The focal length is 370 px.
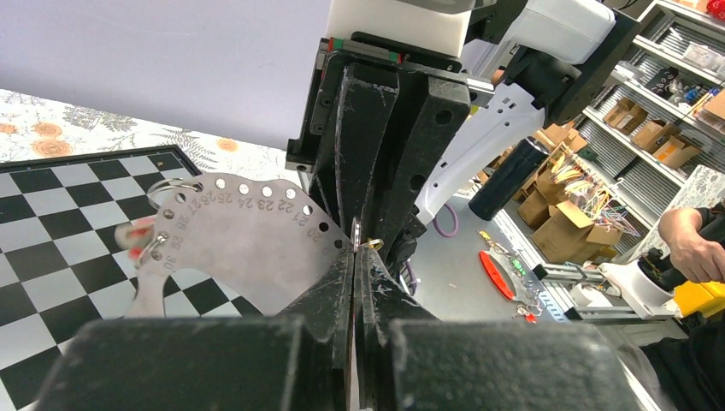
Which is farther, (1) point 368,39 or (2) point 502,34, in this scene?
(2) point 502,34

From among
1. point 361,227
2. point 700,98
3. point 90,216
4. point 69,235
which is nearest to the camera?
point 361,227

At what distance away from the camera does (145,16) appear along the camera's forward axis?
0.508 meters

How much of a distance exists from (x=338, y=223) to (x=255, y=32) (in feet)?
1.644

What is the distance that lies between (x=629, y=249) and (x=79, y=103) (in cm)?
368.1

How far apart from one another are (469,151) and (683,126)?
12.956 ft

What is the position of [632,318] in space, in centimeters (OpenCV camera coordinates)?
(61.1, 25.0, 83.0)

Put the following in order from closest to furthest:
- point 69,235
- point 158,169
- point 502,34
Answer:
point 502,34, point 69,235, point 158,169

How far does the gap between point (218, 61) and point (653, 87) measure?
4.184m

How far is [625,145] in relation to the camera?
354.9 centimetres

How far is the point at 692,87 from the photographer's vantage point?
10.358ft

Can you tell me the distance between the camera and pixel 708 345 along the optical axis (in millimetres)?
809

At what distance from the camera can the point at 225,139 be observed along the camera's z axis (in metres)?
0.645

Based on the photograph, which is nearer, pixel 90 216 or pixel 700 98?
pixel 90 216

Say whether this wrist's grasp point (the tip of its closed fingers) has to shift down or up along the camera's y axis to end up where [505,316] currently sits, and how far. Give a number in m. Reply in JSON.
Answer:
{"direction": "down", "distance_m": 0.169}

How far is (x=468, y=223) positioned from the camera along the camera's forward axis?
2.748ft

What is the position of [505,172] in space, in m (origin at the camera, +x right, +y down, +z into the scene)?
(0.319, -0.083, 0.829)

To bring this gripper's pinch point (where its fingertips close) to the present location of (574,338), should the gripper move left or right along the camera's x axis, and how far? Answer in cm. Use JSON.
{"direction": "right", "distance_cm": 2.1}

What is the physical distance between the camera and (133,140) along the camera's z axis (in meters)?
0.539

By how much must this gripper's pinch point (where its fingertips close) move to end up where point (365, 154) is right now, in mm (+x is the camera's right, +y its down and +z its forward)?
(3, -42, 9)

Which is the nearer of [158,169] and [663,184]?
[158,169]

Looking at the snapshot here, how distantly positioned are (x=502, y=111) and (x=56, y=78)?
62.1cm

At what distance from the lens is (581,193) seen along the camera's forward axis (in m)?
2.839

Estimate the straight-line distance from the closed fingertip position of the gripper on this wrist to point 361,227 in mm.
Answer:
26

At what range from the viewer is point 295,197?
153 millimetres

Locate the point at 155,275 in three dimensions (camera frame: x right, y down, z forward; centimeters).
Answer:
(-8.3, 2.6, 14.4)

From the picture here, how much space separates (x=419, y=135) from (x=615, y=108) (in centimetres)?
437.4
